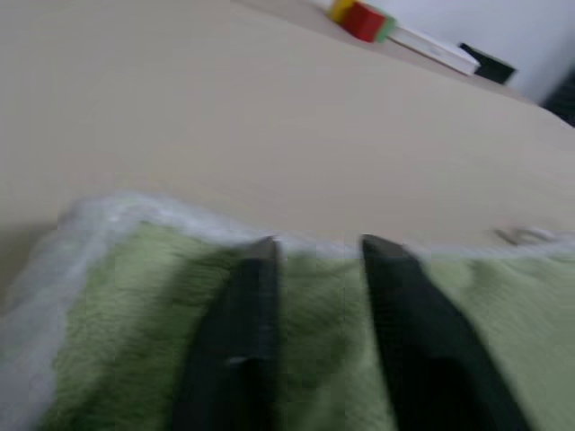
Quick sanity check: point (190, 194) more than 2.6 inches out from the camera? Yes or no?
yes
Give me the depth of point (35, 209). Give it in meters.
about 0.088 meters
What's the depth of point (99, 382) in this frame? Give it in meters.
about 0.071 meters
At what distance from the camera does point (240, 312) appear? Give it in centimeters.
about 6.8 centimeters
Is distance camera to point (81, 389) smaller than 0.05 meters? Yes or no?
no
